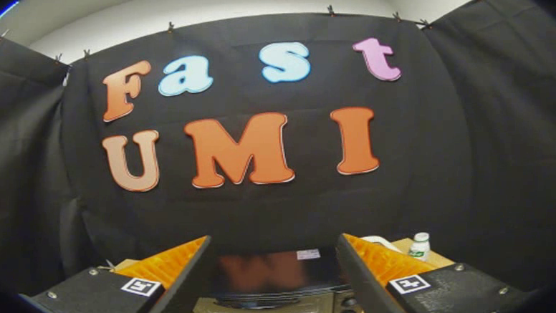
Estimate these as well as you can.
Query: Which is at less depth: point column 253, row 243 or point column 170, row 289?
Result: point column 170, row 289
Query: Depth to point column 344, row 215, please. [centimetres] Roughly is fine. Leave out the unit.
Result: 84
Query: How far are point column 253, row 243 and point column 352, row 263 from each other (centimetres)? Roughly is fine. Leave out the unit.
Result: 80
